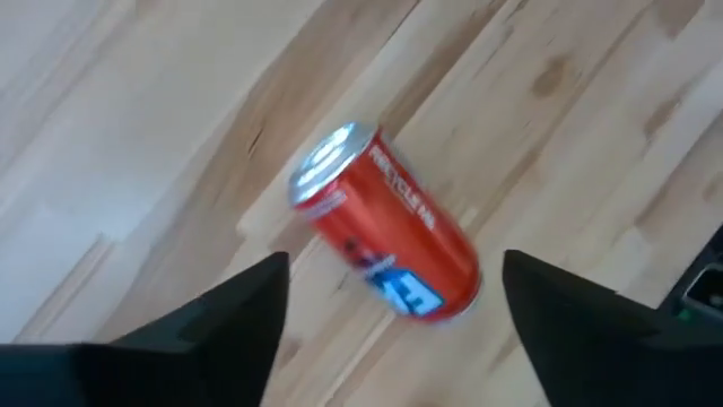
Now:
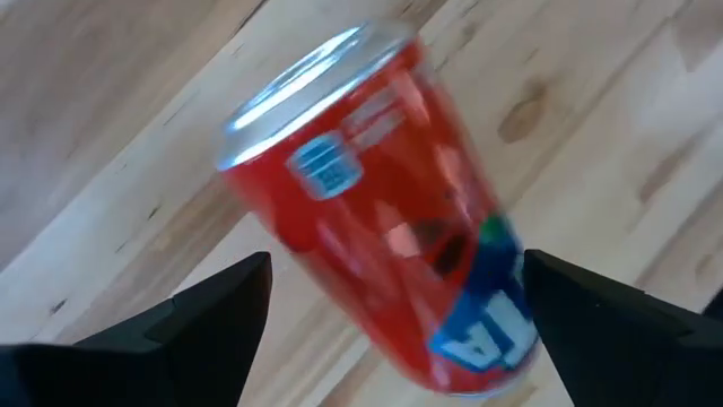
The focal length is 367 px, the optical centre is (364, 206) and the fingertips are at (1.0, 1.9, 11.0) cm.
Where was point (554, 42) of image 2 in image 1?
[564, 32]
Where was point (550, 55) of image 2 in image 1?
[563, 41]
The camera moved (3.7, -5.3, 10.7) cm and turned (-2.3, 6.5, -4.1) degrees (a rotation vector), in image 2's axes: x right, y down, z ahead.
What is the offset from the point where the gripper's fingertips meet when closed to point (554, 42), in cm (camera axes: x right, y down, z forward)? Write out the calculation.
Match in image 1: (564, 32)
Lens distortion: small, but the parallax is too slight for a reliable depth
Depth ≈ 16.8 cm
Right of the camera = (x − centre x) × depth / focal length = (554 − 364) × 16.8 / 367 = 8.7 cm
Down from the camera = (y − centre y) × depth / focal length = (42 − 206) × 16.8 / 367 = -7.5 cm
From the fingertips = (right, down, depth) − fingertips = (8.7, -7.5, 16.8) − (1.0, 1.9, 11.0) = (7.7, -9.4, 5.8) cm
Between the fingers? no
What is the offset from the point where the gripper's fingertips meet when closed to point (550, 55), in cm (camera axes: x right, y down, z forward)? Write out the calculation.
Match in image 1: (563, 41)
Lens distortion: small, but the parallax is too slight for a reliable depth
Depth ≈ 16.9 cm
Right of the camera = (x − centre x) × depth / focal length = (550 − 364) × 16.9 / 367 = 8.6 cm
Down from the camera = (y − centre y) × depth / focal length = (55 − 206) × 16.9 / 367 = -7.0 cm
From the fingertips = (right, down, depth) − fingertips = (8.6, -7.0, 16.9) − (1.0, 1.9, 11.0) = (7.6, -8.9, 5.9) cm
Between the fingers? no
